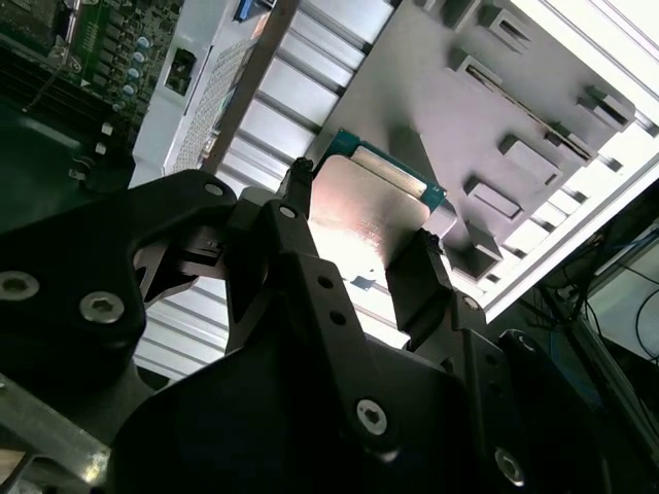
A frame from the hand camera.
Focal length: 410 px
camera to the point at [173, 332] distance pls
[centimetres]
52.1 centimetres
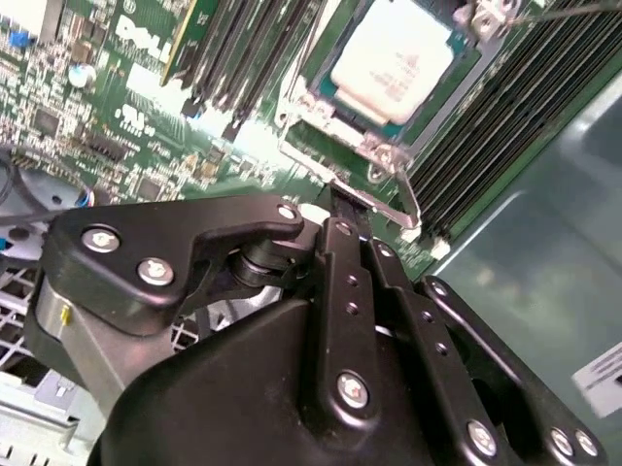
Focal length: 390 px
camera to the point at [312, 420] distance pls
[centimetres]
6.0 centimetres
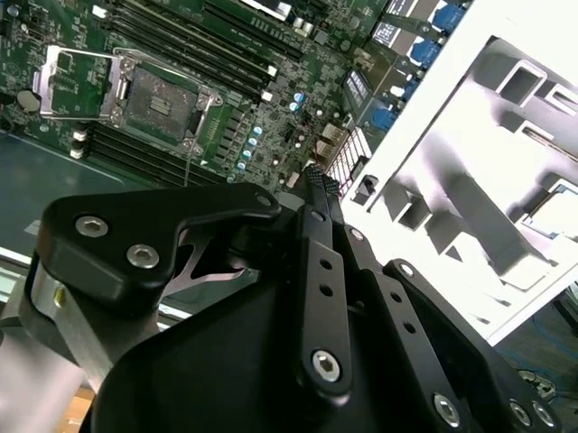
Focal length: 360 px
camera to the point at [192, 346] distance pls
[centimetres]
6.3 centimetres
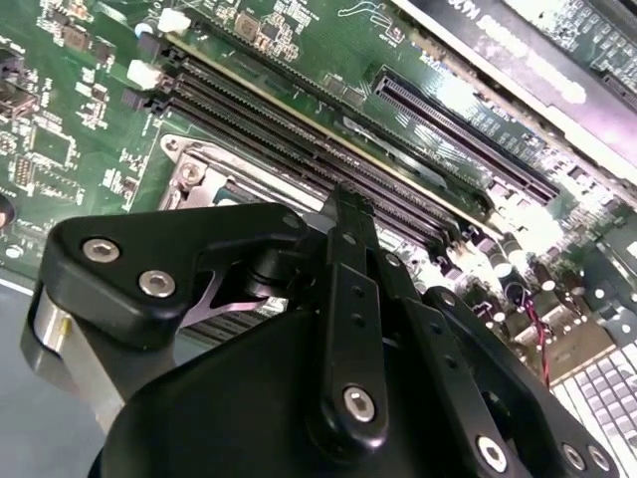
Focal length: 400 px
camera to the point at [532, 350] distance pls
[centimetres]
20.8 centimetres
